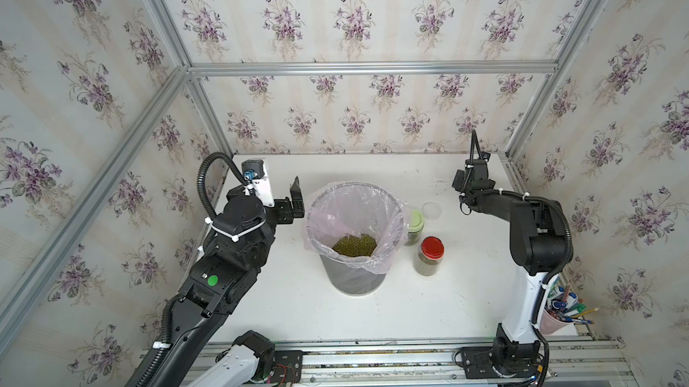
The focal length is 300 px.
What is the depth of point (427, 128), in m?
1.195
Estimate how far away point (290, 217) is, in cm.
57.9
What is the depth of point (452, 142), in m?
1.247
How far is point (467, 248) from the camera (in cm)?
97.4
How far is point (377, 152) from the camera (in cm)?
127.1
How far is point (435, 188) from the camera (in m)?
1.131
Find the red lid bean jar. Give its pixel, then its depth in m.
(432, 247), 0.826 m
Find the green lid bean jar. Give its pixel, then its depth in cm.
(417, 220), 91.3 cm
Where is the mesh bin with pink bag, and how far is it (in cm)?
(364, 236), 94.3 cm
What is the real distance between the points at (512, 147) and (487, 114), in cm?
20.8
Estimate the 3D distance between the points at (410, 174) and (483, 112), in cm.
36.9
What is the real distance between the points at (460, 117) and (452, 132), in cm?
6.9
